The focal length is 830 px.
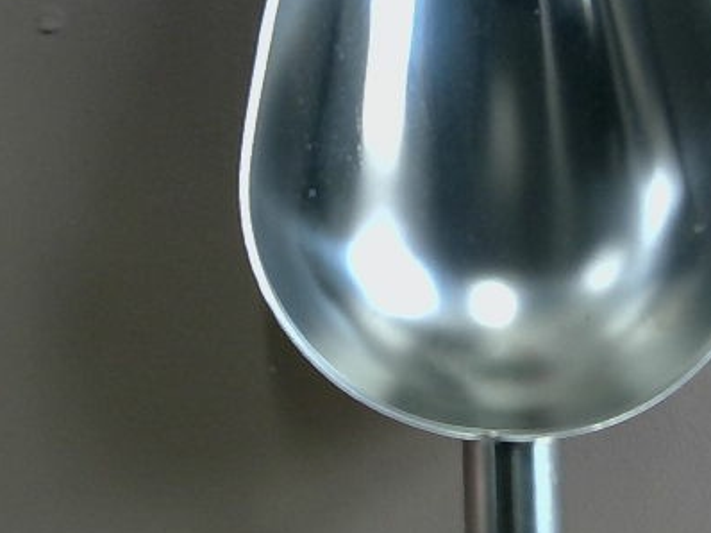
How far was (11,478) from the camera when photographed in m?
0.202

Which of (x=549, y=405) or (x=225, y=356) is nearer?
(x=549, y=405)

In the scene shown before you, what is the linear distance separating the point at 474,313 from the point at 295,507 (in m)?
0.068

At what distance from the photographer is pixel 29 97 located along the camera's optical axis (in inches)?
7.82

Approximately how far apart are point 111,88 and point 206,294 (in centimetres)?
5.2

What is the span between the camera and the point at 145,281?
0.650 ft

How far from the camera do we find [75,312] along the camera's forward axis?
0.655 ft

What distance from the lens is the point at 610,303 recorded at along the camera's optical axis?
16.5 centimetres

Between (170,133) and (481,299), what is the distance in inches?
3.27

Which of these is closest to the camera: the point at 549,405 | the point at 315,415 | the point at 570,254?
the point at 549,405

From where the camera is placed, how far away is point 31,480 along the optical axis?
0.662 ft

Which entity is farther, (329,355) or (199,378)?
(199,378)

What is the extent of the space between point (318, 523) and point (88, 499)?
2.15 inches

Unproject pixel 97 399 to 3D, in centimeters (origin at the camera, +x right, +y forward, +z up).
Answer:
(-6.0, 20.0, -3.1)

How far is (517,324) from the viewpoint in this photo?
165 mm

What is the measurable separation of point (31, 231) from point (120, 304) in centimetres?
2.7

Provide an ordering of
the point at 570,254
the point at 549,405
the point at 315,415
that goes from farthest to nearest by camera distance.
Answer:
the point at 315,415 → the point at 570,254 → the point at 549,405

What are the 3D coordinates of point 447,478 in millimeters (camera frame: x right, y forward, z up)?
(22, 193, -50)

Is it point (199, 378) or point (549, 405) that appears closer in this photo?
point (549, 405)

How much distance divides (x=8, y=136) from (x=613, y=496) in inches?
6.48

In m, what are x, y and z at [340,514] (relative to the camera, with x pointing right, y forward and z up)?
(-0.003, 0.196, -0.058)

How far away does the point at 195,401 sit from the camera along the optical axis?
19.8 cm

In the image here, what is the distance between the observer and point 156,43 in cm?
19.6
